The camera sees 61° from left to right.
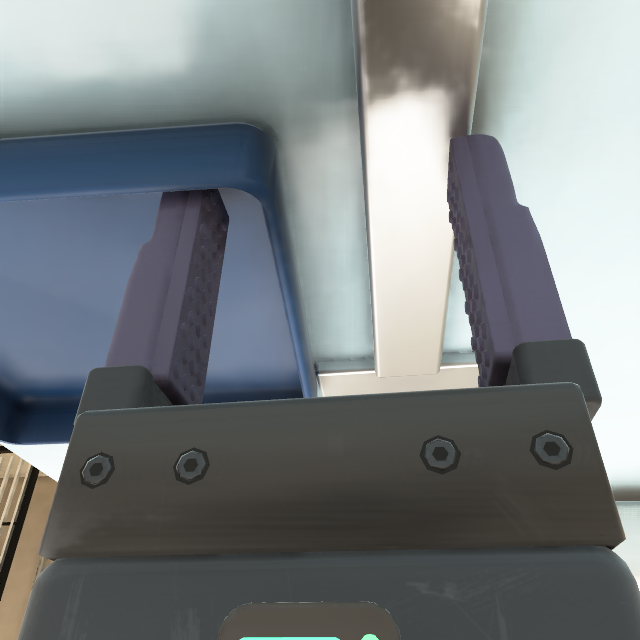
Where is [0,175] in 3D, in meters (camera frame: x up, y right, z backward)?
(0.031, -0.068, -0.116)

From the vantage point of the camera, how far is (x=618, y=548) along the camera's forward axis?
0.318 meters

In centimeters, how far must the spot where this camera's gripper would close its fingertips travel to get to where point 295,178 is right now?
1.5

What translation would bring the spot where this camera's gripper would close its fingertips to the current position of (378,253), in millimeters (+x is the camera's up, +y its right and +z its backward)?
(-15, 13, -20)

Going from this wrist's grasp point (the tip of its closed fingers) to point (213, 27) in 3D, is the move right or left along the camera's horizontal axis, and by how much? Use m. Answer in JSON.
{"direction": "left", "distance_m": 0.024}

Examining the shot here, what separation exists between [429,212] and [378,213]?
0.013 meters

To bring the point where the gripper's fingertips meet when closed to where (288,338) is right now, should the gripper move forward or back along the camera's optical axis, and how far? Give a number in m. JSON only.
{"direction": "forward", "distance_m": 0.066}

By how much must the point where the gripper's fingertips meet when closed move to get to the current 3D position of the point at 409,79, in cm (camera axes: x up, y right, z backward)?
(1.4, 1.5, 2.1)

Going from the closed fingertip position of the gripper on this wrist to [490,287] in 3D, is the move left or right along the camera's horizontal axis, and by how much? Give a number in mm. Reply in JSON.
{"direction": "right", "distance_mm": 26}

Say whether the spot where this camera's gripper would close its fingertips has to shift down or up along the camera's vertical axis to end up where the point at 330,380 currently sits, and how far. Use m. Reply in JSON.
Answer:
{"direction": "down", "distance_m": 0.056}

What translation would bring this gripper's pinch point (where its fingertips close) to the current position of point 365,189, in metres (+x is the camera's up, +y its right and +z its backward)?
(-0.002, 0.008, -0.003)

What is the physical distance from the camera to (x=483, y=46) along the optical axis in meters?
0.110

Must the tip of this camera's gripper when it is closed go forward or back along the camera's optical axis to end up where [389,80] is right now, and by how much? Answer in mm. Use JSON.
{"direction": "back", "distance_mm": 21}

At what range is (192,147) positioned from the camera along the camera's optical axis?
0.383 ft

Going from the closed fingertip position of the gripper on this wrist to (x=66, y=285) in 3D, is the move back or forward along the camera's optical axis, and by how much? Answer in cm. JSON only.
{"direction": "forward", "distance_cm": 4.1}

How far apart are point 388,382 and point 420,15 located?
0.464 ft

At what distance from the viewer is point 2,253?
0.155 meters

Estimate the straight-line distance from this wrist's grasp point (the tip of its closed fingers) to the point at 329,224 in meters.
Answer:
0.025

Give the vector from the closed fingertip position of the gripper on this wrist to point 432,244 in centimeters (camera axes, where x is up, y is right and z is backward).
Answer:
(-1.3, 2.7, -1.7)

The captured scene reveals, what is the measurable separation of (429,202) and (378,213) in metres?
0.013
